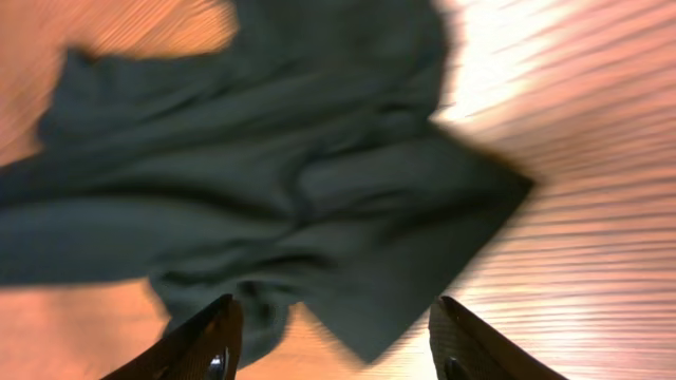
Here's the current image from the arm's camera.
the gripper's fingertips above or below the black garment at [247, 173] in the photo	below
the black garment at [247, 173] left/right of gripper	left
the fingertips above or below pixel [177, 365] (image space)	above
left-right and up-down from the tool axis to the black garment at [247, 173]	left 8 cm and down 4 cm
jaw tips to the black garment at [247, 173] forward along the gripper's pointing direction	20 cm
